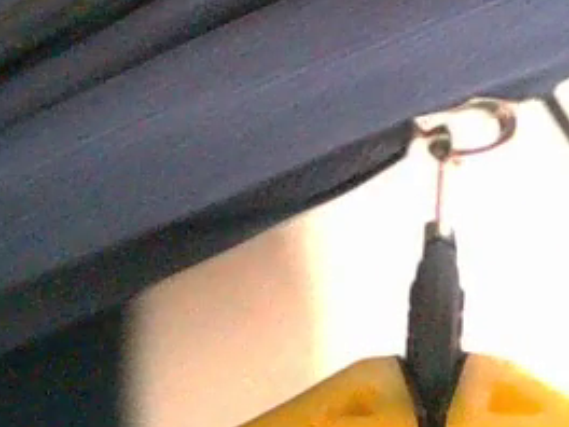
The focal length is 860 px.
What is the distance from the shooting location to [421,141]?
0.407 feet

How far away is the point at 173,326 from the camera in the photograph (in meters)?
0.123

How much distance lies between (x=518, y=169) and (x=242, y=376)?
4.9 cm

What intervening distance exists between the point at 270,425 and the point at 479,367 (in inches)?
0.92

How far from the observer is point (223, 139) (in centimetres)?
7.9

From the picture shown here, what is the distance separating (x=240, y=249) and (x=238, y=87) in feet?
0.161

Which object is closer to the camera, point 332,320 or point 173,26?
point 173,26

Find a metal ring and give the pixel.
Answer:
(468, 130)

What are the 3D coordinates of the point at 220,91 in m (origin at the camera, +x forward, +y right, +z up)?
(0.077, -0.006, 0.011)

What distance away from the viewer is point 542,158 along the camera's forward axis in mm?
124

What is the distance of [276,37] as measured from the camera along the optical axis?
77 millimetres

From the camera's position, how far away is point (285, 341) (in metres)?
0.124

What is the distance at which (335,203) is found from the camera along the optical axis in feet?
0.406

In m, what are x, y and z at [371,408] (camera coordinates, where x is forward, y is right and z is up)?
(0.082, 0.008, -0.018)

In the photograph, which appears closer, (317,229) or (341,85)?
(341,85)

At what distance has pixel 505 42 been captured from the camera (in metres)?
0.076
